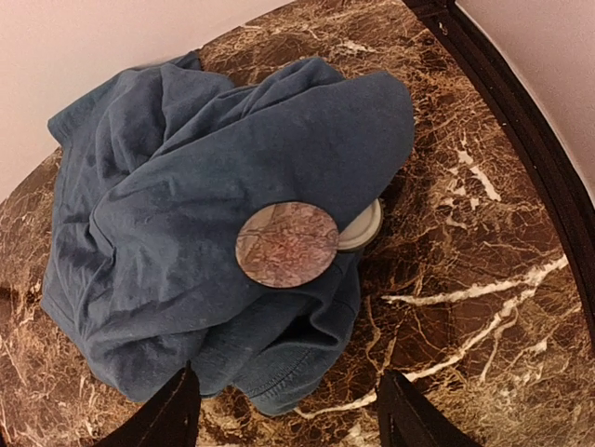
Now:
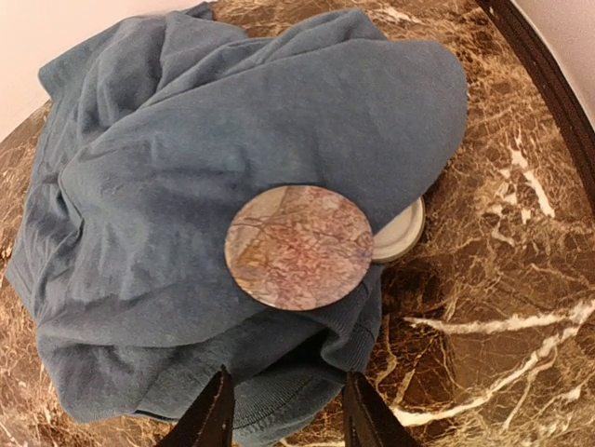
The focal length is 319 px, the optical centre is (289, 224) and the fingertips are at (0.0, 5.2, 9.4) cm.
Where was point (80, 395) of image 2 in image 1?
[135, 378]
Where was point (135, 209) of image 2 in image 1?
[165, 233]
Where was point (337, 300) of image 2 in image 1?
[315, 277]
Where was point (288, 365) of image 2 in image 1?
[290, 337]
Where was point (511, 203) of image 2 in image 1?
[461, 194]
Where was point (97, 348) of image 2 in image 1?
[143, 342]
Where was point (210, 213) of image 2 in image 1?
[222, 230]
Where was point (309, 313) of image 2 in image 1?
[297, 289]
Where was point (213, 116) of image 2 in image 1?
[215, 159]
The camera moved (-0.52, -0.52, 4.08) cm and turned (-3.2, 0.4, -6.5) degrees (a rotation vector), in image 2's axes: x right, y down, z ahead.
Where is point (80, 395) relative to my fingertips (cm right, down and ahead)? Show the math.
Same point in image 1: (135, 378)
Lens distortion: too large to triangulate
Depth by eye: about 8.6 cm
Right of the camera: about -7.5 cm
Down from the camera: about 6.1 cm
From the fingertips = (right, down, depth) - fingertips = (-7.5, 6.1, 8.6) - (0.0, 5.2, 9.4) = (-7.5, 0.9, -0.8) cm
Between the fingers? no
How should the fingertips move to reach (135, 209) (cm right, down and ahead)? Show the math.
Same point in image 1: (165, 233)
Lens distortion: too large to triangulate
Depth by eye: about 10.9 cm
Right of the camera: about -5.7 cm
Down from the camera: about -0.6 cm
From the fingertips = (right, down, depth) - fingertips = (-5.7, -0.6, 10.9) - (0.0, 5.2, 9.4) = (-5.7, -5.8, 1.5) cm
Between the fingers? no
